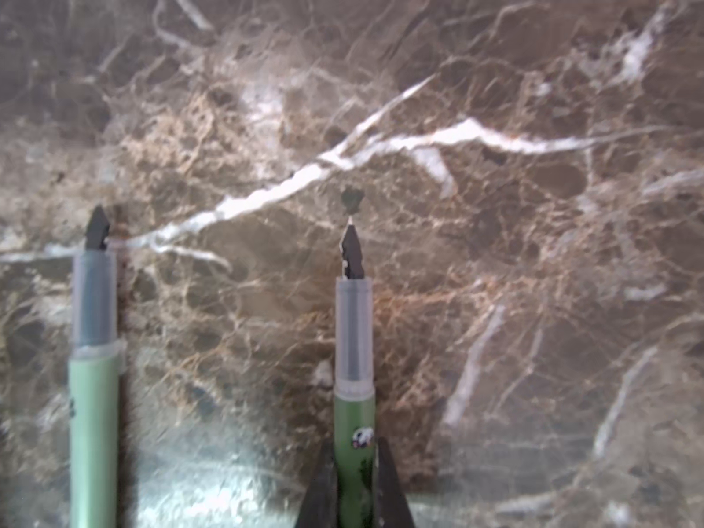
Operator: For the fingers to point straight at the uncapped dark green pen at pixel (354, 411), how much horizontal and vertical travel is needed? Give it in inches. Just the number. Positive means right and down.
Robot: [-0.1, -0.7]
